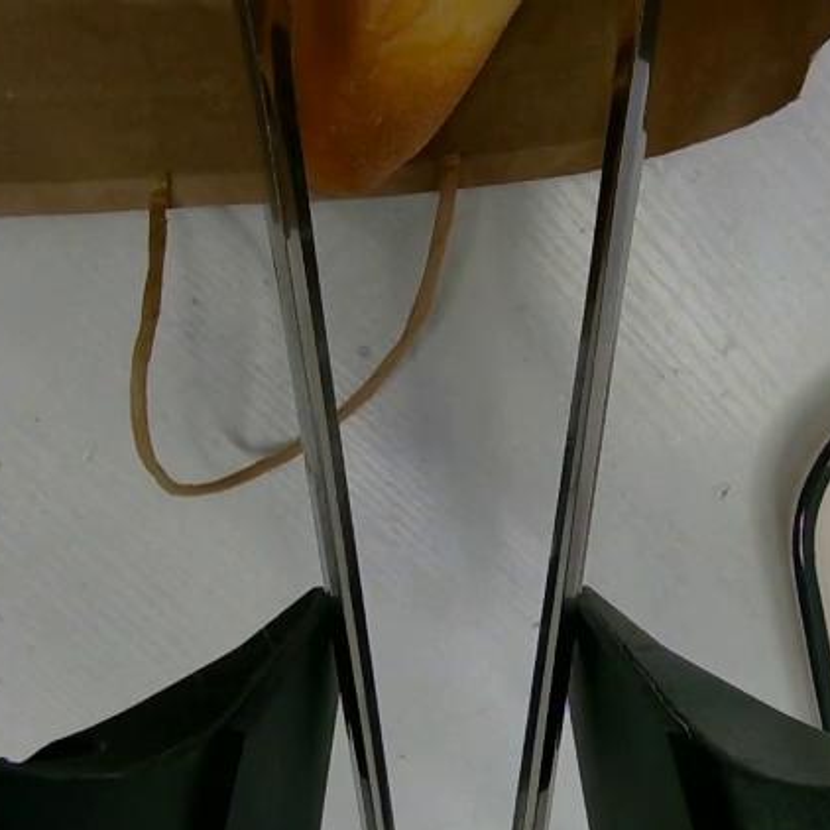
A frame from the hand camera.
With respect to the gripper tips, the lateral displacement of the bread at 386,67 is 1.3 cm left.
To be level with the bread at 386,67, the gripper must still advance 7.4 cm.
